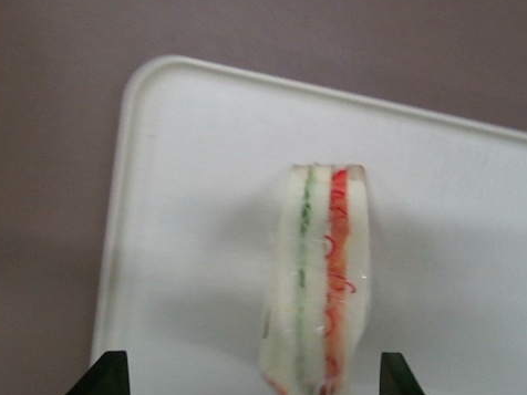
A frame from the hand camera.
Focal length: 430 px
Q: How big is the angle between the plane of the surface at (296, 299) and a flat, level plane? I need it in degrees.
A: 24°.
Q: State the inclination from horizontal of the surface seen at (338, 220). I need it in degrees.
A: 21°.
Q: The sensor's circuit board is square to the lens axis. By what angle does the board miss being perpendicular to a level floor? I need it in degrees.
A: 79°.
